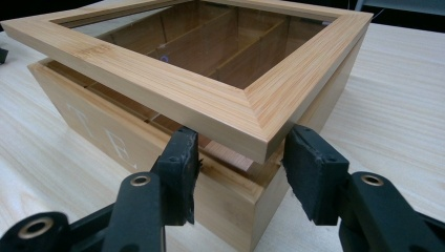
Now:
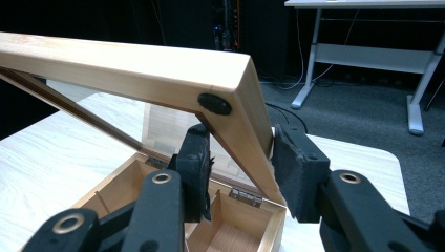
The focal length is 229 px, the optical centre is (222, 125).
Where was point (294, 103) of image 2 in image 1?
hidden
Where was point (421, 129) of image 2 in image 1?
out of view
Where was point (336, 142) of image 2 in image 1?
[404, 28]
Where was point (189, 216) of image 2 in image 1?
on the gripper
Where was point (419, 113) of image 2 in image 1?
out of view
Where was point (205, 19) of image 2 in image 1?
out of view
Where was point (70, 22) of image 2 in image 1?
out of view
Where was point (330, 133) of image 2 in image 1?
hidden
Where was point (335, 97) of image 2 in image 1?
hidden
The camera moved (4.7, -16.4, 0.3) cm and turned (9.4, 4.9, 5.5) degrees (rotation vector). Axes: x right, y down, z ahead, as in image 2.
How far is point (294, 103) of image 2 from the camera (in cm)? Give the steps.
In image 1: hidden, so can't triangulate
Depth by eye ≈ 178.4 cm
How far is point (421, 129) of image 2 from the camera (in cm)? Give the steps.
In image 1: out of view, so can't triangulate
Depth by eye ≈ 142.3 cm
